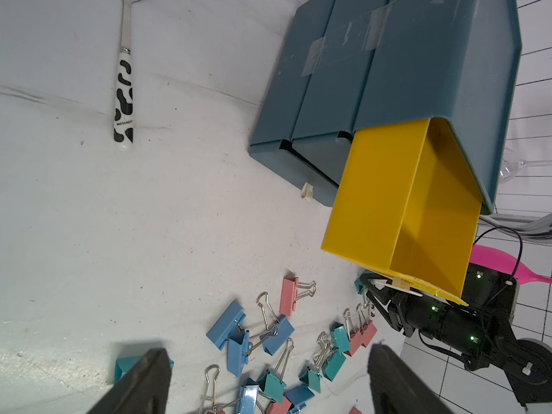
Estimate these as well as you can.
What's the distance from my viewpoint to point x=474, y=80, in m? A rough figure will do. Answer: About 0.22 m from the camera.
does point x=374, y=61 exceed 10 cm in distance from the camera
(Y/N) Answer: Y
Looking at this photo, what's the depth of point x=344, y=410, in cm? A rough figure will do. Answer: 57 cm.
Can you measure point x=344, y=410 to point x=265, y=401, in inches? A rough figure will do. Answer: It's about 10 in.
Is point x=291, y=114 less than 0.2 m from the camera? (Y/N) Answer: N
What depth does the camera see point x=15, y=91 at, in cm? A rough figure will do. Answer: Approximately 19 cm.
